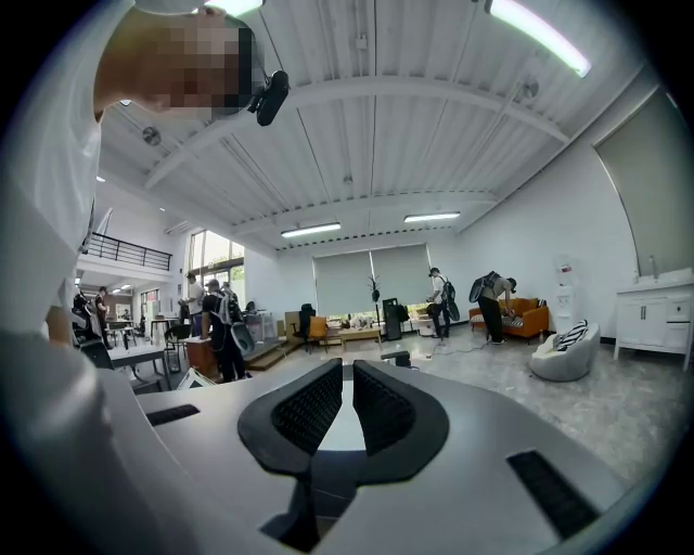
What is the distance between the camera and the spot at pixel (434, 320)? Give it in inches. 136.3 in
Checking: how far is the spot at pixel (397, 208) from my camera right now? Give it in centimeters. 324.0 cm
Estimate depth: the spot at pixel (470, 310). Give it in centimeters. 330.9 cm
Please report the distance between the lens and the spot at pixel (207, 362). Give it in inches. 69.7 in
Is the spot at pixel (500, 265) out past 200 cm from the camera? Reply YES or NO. YES
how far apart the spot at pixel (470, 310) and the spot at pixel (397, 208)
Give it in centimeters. 290.3 cm
